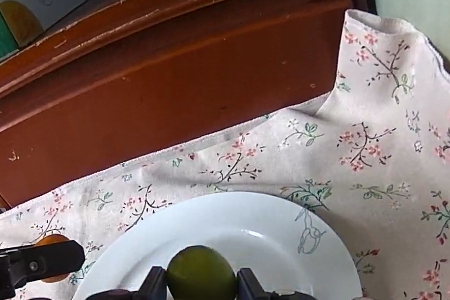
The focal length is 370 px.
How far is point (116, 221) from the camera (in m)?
0.334
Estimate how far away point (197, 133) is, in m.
0.359
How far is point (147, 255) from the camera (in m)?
0.282
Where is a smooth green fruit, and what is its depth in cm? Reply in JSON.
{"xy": [202, 287], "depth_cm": 13.3}
